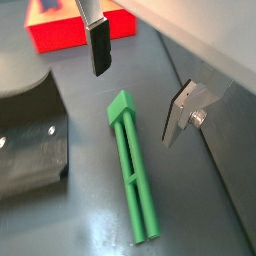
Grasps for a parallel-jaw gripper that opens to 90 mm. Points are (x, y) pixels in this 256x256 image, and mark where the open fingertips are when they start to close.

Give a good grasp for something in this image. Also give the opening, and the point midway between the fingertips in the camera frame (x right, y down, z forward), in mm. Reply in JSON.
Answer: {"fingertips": [[113, 168], [147, 158]], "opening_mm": 50, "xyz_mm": [8, 37, 218]}

